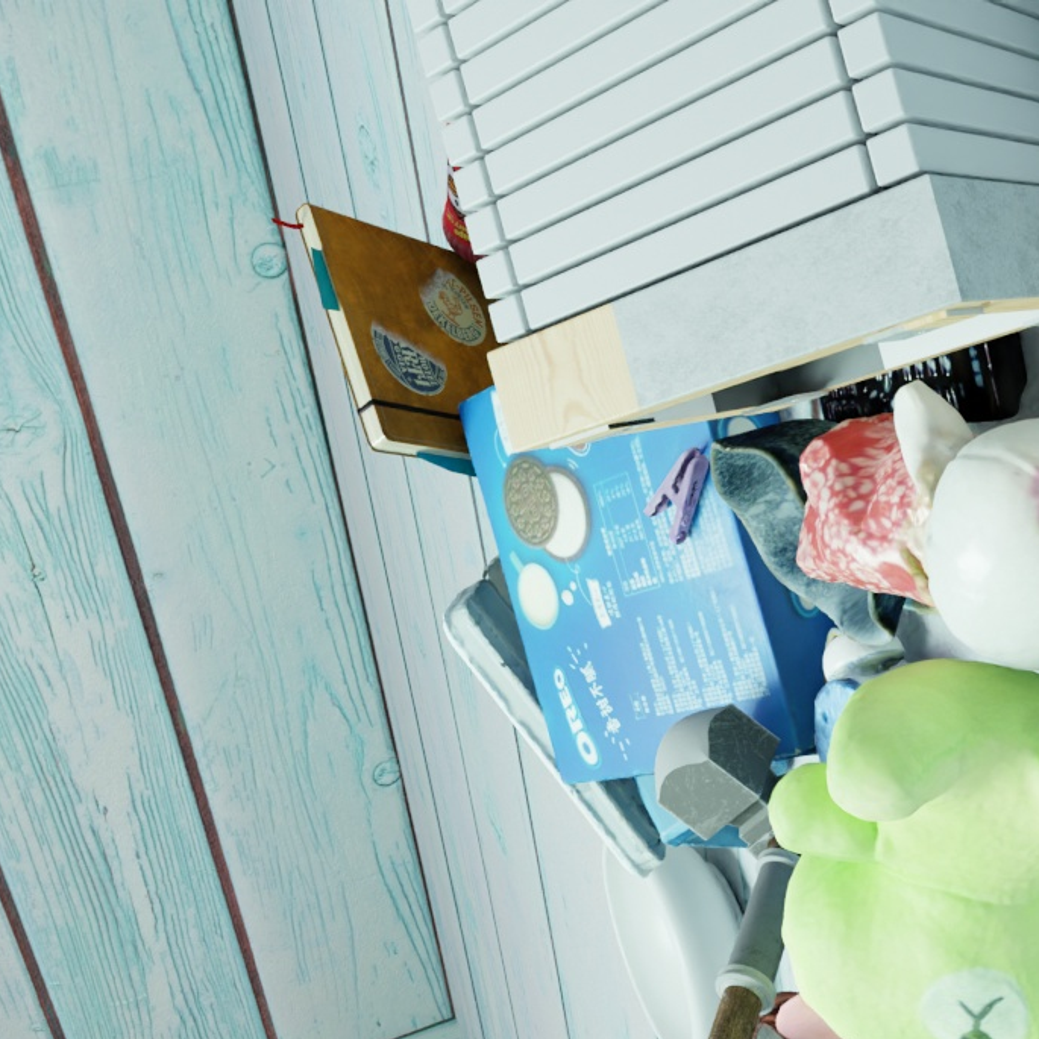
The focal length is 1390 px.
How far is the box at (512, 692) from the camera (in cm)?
90.8
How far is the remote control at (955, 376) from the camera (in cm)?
55.4
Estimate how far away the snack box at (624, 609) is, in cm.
75.6
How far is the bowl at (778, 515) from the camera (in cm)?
59.3
